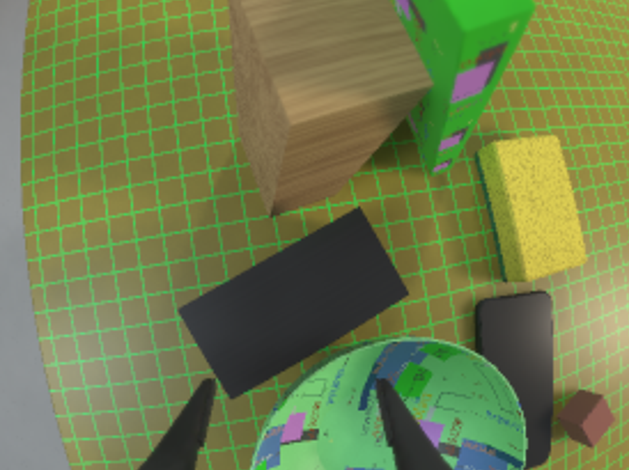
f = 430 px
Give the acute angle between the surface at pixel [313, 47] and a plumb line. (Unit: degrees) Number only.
90
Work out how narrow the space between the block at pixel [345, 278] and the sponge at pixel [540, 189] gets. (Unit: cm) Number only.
9.9
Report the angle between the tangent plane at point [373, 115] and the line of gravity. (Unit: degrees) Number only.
0
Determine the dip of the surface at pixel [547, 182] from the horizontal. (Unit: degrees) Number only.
0
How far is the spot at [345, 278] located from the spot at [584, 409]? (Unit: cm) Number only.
23.5
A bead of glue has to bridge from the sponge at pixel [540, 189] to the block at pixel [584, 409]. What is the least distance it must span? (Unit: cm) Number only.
10.6
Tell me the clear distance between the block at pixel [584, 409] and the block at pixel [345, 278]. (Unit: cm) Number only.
19.3
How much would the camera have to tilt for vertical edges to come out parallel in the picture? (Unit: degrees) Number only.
80
